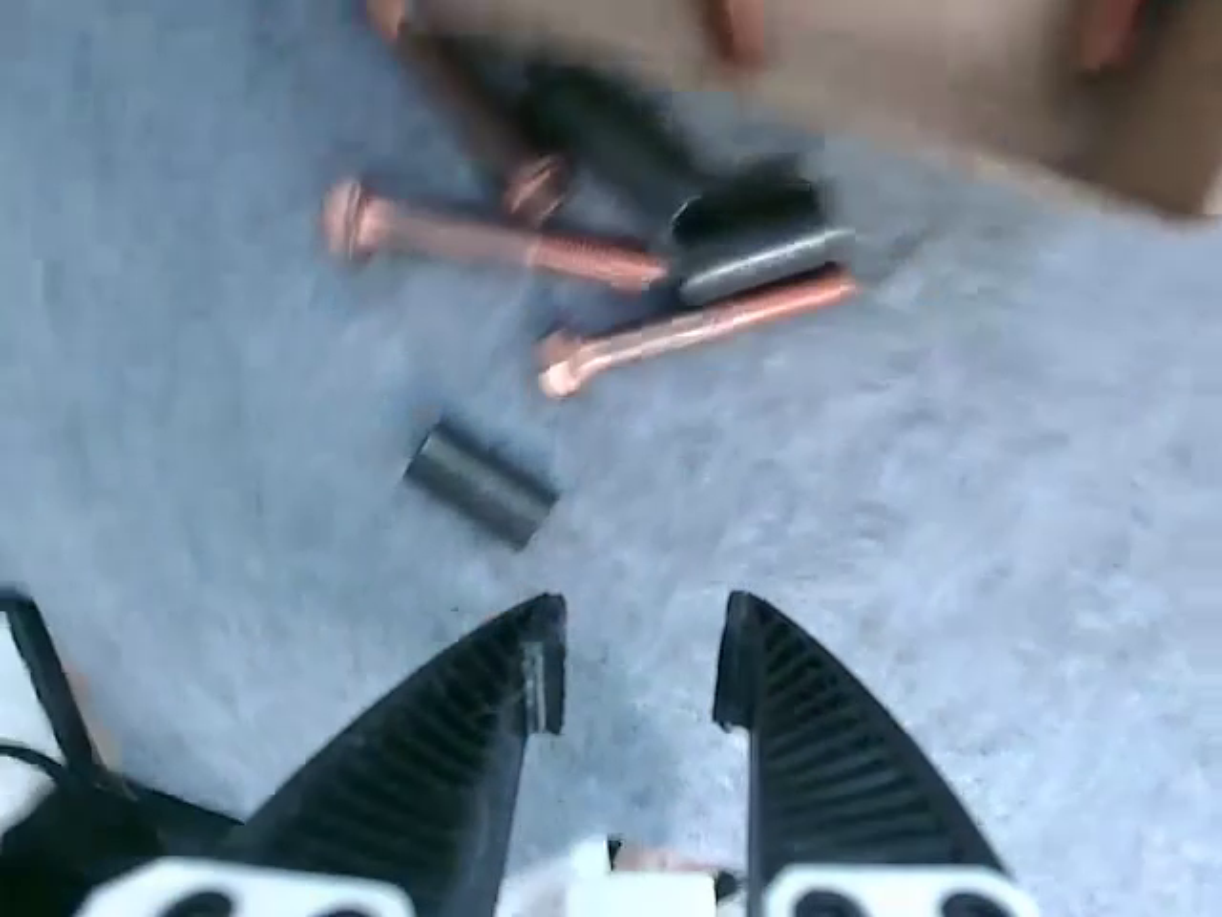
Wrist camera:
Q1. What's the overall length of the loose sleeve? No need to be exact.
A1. 0.03 m

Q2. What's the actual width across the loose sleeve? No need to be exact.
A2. 0.02 m

